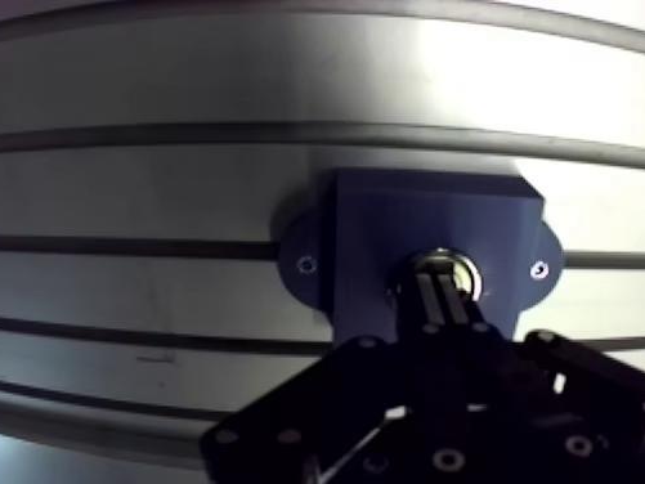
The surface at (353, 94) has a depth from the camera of 17 cm.
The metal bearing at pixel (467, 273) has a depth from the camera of 17 cm.
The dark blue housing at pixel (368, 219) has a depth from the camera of 17 cm.
